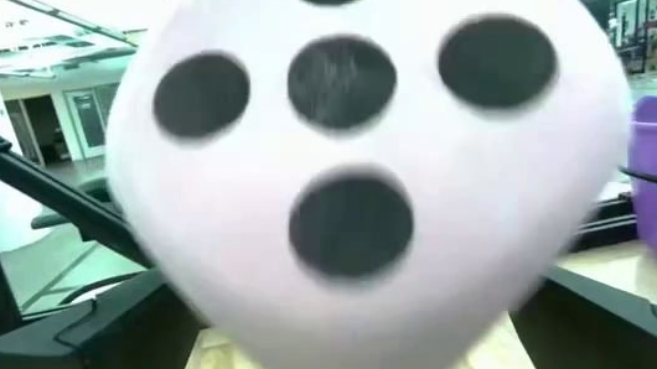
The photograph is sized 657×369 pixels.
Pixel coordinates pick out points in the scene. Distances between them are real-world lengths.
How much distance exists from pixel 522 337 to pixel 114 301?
0.301 ft

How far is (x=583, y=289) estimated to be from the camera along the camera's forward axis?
0.267 feet

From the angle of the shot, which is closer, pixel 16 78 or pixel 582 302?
pixel 582 302

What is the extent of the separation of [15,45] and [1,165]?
477.1cm

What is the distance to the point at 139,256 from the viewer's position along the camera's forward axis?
356mm

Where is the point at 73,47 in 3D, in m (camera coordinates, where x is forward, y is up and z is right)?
(4.258, 1.454, -2.708)

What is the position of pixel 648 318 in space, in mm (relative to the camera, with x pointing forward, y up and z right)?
(68, -23, 55)

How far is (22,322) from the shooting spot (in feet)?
1.24

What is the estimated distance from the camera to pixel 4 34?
3.83 m

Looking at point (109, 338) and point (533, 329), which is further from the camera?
point (533, 329)

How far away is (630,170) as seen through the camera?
346 mm

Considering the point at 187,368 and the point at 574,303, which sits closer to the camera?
the point at 574,303

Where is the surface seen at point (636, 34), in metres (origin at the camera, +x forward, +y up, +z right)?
(4.148, 1.517, 3.106)

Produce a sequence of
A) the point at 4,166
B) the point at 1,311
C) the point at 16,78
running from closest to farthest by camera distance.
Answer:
the point at 4,166
the point at 1,311
the point at 16,78

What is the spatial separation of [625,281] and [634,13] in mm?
5054

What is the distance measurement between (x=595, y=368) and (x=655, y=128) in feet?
1.05

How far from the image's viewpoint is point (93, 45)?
4.34m

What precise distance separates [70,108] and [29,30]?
0.80 meters

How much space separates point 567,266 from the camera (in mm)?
387

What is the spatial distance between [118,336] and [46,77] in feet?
17.00

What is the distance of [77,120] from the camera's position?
433.1cm

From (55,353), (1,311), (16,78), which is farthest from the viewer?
(16,78)

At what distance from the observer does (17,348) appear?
0.180ft
